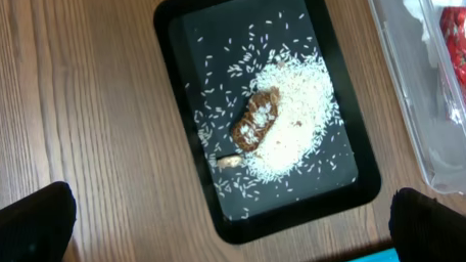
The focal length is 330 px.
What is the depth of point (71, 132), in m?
0.387
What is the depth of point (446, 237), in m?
0.072
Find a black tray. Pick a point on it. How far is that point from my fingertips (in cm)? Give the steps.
Where the fingertips would meet: at (231, 201), depth ≈ 9.5 cm
Black tray: at (333, 184), depth ≈ 38.9 cm
Ahead = object depth - fingertip depth = 38.9 - 9.5 = 29.4 cm
Right of the fingertips ≈ 11.7 cm
Down from the fingertips ≈ 8.4 cm
Distance = √(ahead² + right² + down²) = √(29.4² + 11.7² + 8.4²) = 32.7 cm
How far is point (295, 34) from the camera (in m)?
0.396
